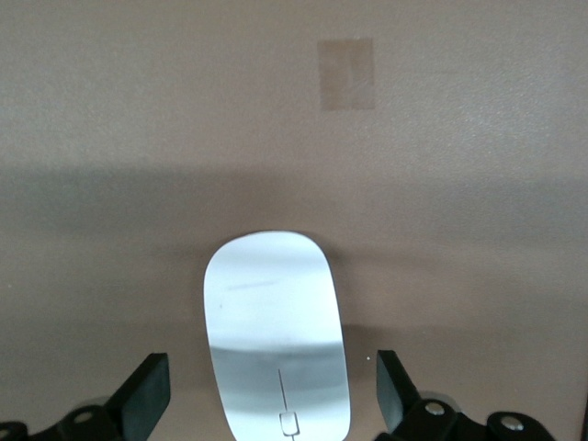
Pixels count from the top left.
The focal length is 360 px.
### how about pixel column 148, row 117, is it farther than 20 centimeters from the camera
(yes/no)
no

### Tell me how far it is between pixel column 394, row 254 and pixel column 540, row 173. Round it.
7 centimeters

### Pixel column 550, row 23 to pixel column 221, row 194, how far? Round it.
15 centimeters

